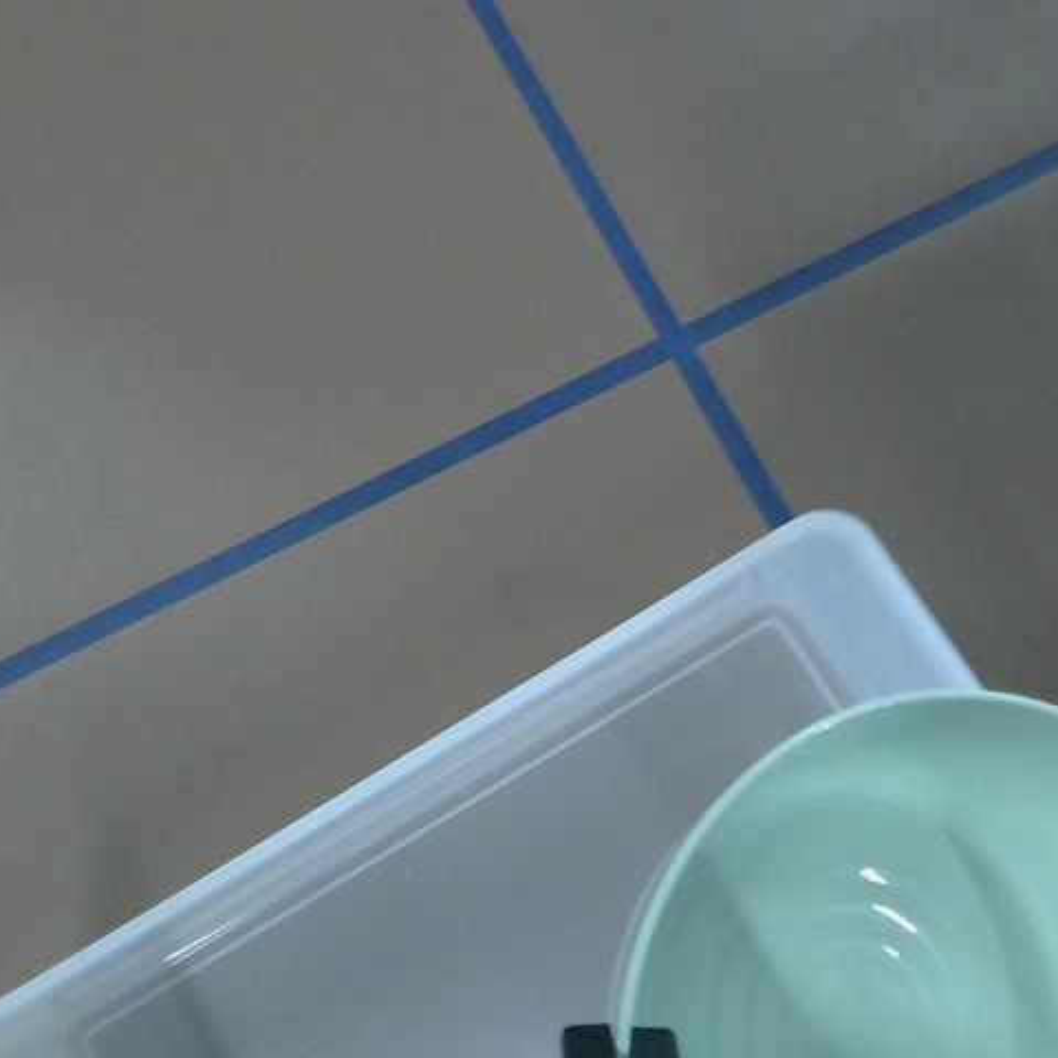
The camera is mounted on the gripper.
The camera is 37.1 cm above the work surface.
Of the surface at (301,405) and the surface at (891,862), the surface at (891,862) is higher.
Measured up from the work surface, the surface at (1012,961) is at 12.6 cm.
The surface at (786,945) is 12.6 cm above the work surface.
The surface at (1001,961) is 12.5 cm above the work surface.
